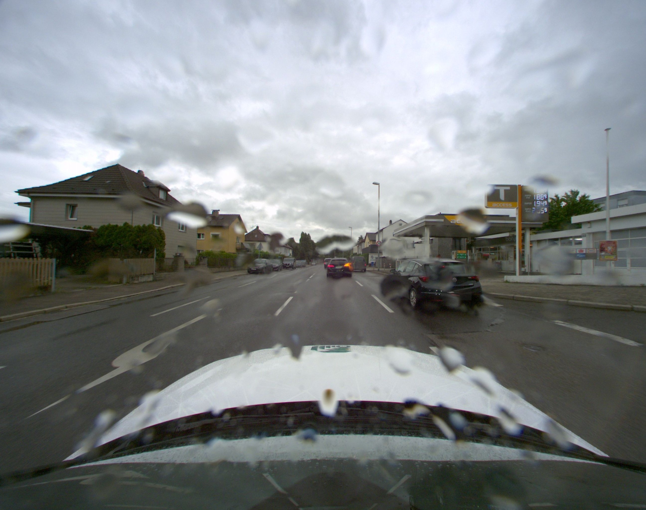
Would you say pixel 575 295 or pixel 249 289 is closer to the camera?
pixel 575 295

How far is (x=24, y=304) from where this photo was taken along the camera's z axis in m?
7.17

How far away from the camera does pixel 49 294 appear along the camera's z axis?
876cm

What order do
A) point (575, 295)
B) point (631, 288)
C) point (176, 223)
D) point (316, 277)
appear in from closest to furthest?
point (575, 295) < point (631, 288) < point (316, 277) < point (176, 223)

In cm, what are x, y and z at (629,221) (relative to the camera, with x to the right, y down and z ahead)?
(1875, -198, 1502)

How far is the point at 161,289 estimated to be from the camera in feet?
36.9

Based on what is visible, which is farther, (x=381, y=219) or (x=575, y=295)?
(x=381, y=219)

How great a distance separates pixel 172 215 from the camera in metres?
24.5

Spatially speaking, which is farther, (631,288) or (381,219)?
(381,219)

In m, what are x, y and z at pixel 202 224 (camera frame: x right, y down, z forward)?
(-20.57, -4.68, 39.84)

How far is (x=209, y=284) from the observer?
13.6 meters

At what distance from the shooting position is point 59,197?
1945 cm

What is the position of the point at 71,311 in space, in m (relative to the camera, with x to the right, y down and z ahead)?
(-7.18, 1.61, 6.77)

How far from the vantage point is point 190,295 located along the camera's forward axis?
978 centimetres

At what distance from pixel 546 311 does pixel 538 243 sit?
843 inches

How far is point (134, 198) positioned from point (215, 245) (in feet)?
69.1

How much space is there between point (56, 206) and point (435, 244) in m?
43.6

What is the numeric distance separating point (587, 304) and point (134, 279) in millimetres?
18000

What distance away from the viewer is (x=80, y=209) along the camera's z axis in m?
19.7

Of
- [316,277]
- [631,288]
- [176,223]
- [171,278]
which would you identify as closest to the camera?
[631,288]

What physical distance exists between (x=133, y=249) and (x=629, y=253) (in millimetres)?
30637

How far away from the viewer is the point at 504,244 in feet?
87.0

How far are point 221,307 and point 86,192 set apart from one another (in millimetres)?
20727
